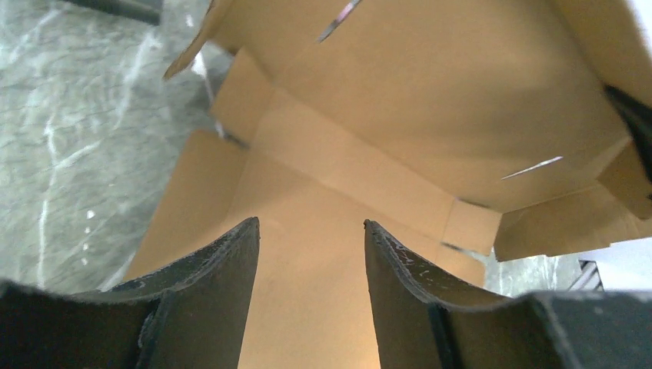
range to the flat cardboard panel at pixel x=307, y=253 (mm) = 299
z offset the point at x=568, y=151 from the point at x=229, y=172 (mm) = 44
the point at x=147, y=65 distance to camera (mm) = 244
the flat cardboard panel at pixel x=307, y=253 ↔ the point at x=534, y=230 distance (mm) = 278
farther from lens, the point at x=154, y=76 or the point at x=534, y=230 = point at x=534, y=230
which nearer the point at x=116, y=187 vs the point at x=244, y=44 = point at x=116, y=187
